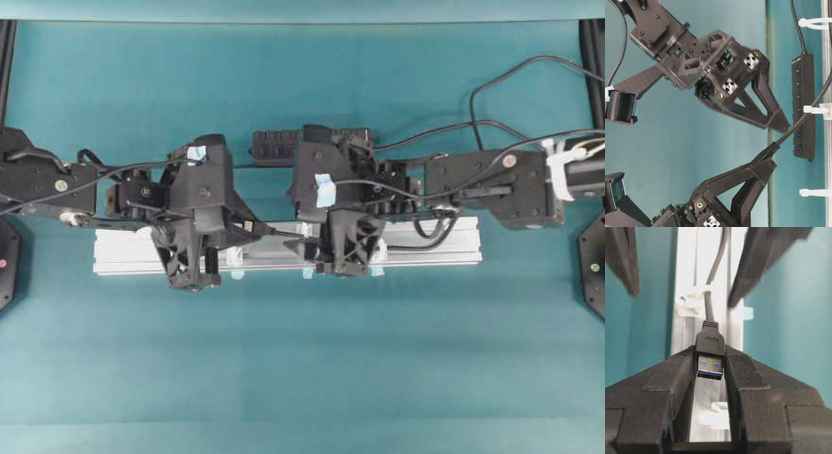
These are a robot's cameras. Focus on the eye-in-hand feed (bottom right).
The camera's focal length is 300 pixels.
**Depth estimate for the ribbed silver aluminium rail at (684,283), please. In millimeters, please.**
273 mm

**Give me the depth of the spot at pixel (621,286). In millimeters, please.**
286 mm

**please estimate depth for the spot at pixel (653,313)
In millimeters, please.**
281 mm

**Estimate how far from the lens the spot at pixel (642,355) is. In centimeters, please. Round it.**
27 cm

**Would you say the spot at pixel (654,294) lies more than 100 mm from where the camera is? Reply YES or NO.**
YES

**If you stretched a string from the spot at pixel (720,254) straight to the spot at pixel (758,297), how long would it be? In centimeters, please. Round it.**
5 cm

